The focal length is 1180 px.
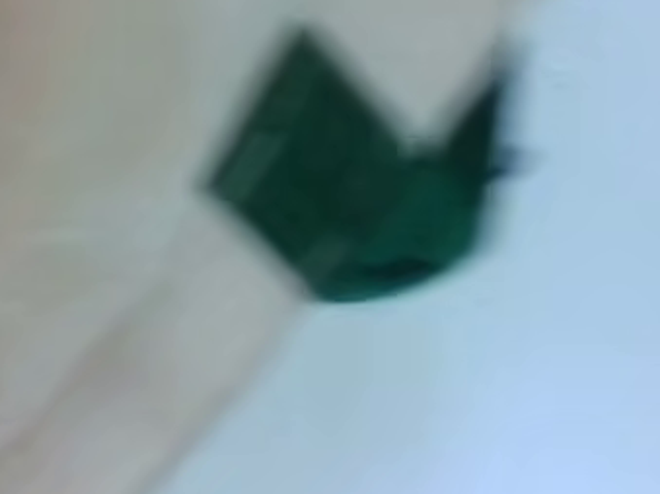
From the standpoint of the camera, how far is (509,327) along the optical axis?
0.287m

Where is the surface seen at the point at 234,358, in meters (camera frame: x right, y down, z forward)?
(-0.023, 0.027, 0.288)

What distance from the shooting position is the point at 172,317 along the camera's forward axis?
28.6cm

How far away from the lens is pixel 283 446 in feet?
0.962

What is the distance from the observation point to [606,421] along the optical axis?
289mm

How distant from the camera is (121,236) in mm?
275

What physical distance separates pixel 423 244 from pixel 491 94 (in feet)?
0.128

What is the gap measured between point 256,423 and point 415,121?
0.083 metres

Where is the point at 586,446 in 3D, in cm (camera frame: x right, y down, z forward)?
(6.1, 4.8, 29.0)

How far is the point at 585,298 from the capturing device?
0.286 metres

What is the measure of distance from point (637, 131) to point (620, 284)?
0.037m

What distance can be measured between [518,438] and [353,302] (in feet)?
0.170

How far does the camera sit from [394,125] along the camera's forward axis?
28.1cm

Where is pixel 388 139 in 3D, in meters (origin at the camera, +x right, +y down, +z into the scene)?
(0.014, -0.026, 0.279)

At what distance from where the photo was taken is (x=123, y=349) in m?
0.285

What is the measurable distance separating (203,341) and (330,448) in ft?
0.133

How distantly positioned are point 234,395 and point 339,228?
4.8 cm

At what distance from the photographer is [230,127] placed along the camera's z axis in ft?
0.917
